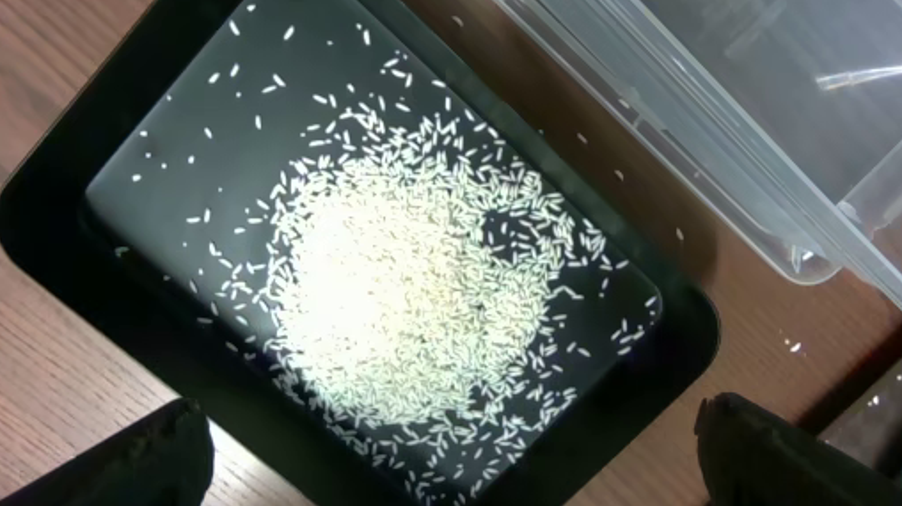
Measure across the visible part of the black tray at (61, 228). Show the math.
True size ≈ 27.8 cm
Edges: (116, 51), (612, 457)
Apparent size = √((612 − 116)² + (457 − 51)²) = 641 px
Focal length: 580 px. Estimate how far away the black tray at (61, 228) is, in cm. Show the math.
Distance from the camera = focal length × true size / apparent size = 580 × 27.8 / 641 = 25.2 cm
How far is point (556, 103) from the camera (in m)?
0.267
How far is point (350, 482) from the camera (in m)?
0.287
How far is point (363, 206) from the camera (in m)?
0.271
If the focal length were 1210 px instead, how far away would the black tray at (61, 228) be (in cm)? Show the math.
Distance from the camera = focal length × true size / apparent size = 1210 × 27.8 / 641 = 52.5 cm
